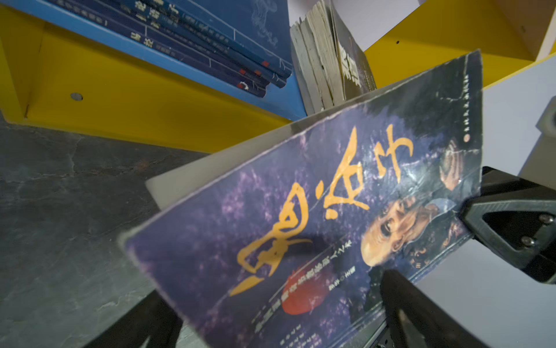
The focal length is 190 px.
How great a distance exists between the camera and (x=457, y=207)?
154 millimetres

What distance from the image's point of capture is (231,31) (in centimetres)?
15.3

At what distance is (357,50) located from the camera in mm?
368

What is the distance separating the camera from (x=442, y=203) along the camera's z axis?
0.482ft

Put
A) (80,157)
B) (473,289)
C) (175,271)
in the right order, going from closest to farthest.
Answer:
(175,271)
(80,157)
(473,289)

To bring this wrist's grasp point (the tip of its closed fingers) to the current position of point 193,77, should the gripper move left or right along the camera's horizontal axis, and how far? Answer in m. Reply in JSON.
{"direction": "left", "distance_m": 0.081}

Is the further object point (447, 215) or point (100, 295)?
point (100, 295)

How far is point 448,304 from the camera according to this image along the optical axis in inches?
23.63

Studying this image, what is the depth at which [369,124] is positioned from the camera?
10.4 cm

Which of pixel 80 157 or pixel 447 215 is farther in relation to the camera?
pixel 80 157

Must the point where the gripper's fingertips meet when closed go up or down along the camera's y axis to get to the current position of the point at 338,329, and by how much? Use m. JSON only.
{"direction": "down", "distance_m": 0.043}

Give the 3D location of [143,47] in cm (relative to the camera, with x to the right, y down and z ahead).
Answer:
(-10.4, -8.7, 14.7)

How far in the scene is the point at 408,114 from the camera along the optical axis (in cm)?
11.5

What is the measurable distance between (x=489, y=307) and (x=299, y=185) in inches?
31.61

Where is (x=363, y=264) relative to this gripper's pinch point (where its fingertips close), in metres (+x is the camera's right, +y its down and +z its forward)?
(0.054, 0.005, 0.031)

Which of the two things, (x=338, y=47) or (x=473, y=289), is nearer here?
(x=338, y=47)

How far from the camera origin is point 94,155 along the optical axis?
0.219m

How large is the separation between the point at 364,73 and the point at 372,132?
1.058 feet

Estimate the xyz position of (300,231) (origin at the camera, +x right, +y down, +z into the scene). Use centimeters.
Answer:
(1.0, 2.8, 9.6)

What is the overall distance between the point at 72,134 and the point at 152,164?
0.079 m

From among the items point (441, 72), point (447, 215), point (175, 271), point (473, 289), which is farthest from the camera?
point (473, 289)

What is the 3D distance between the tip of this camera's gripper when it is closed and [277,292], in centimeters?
0.5

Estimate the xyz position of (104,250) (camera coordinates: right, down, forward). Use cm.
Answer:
(-18.1, 7.6, 20.0)

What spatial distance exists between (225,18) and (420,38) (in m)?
0.405

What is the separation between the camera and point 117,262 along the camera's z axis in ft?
0.667

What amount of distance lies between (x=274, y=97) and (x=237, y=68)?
2.79 inches

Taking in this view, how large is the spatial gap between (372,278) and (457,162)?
10.2cm
